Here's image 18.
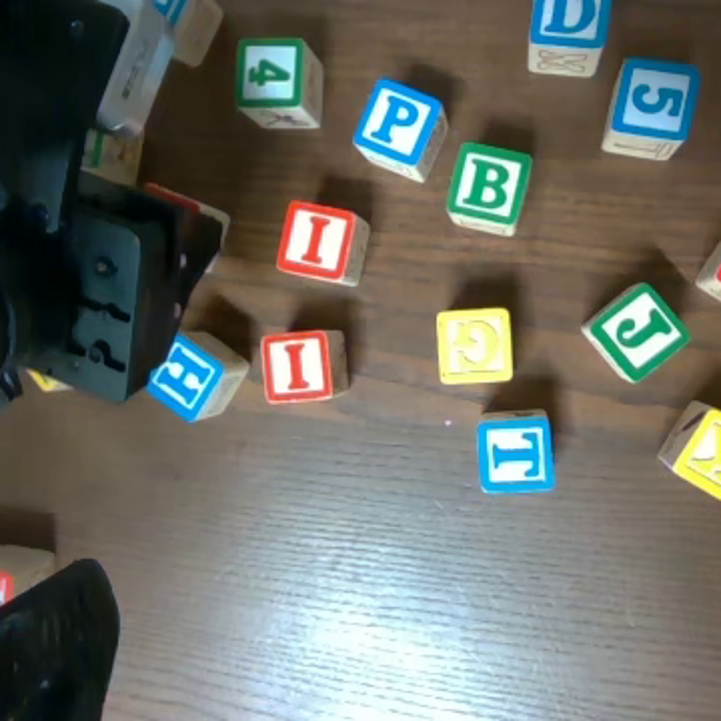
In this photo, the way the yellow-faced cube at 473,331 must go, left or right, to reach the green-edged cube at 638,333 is right.
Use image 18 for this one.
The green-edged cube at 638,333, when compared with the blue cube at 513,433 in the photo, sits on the right.
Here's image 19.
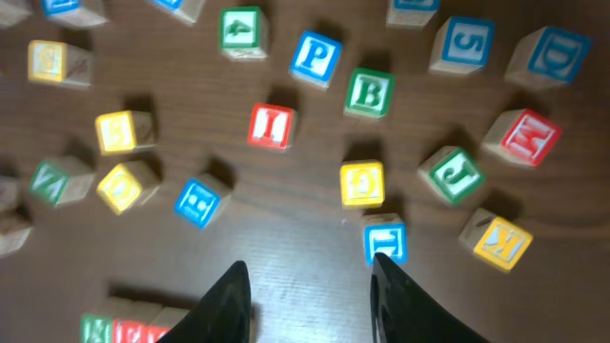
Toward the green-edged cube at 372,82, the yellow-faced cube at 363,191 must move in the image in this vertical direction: up.
